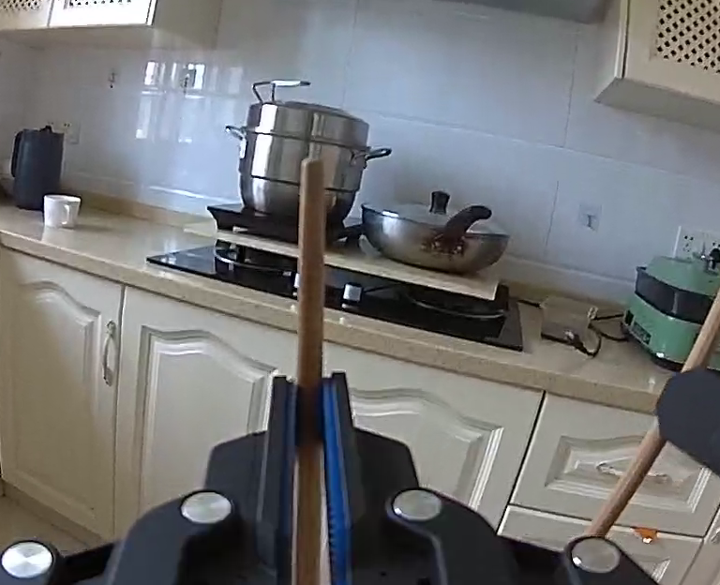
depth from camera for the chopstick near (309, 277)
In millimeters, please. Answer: 151 millimeters
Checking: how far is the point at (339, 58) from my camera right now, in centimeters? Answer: 149.4 centimeters
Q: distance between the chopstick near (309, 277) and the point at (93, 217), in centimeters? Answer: 161.0 centimeters
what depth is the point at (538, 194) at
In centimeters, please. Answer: 141.4 centimeters
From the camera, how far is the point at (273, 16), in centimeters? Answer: 152.0 centimeters
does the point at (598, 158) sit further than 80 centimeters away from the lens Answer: yes
